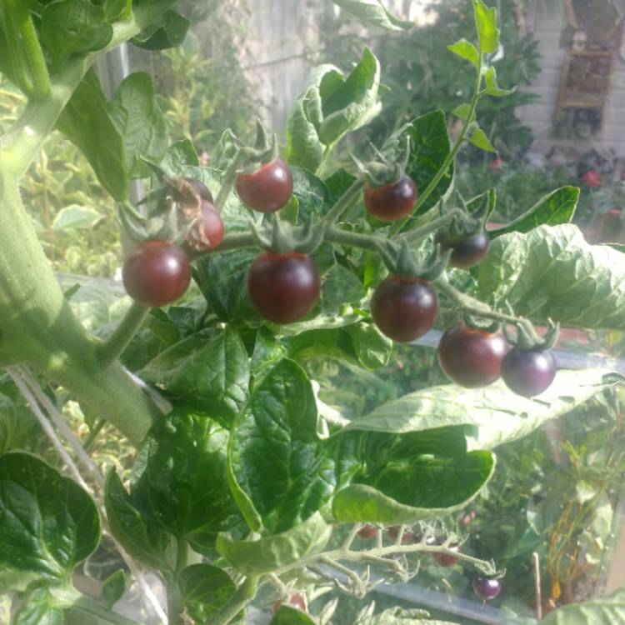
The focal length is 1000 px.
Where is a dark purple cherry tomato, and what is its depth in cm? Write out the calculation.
Position in the image: (283, 286)
Edge pixels: (247, 273), (318, 297)
Apparent span = sqrt((318 - 247)^2 + (297 - 273)^2) = 75 px
Real span: about 2.4 cm
Distance = focal length * real span / apparent span = 1000 * 2.4 / 75 = 32.0 cm
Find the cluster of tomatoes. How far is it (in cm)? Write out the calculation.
Position in the image: (303, 282)
Edge pixels: (140, 245), (553, 358)
Apparent span = sqrt((553 - 140)^2 + (358 - 245)^2) = 428 px
Real span: about 14.4 cm
Distance = focal length * real span / apparent span = 1000 * 14.4 / 428 = 33.6 cm
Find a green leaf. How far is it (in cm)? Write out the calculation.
Position in the image: (278, 453)
Edge pixels: (277, 532), (283, 360)
Apparent span = sqrt((283 - 277)^2 + (532 - 360)^2) = 172 px
Real span: about 6.8 cm
Distance = focal length * real span / apparent span = 1000 * 6.8 / 172 = 39.5 cm
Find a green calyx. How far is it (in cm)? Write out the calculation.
Position in the image: (288, 236)
Edge pixels: (252, 233), (324, 237)
Apparent span = sqrt((324 - 252)^2 + (237 - 233)^2) = 72 px
Real span: about 2.4 cm
Distance = focal length * real span / apparent span = 1000 * 2.4 / 72 = 33.3 cm
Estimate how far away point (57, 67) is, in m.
0.42
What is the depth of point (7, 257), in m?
0.39
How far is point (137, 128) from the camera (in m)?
0.50
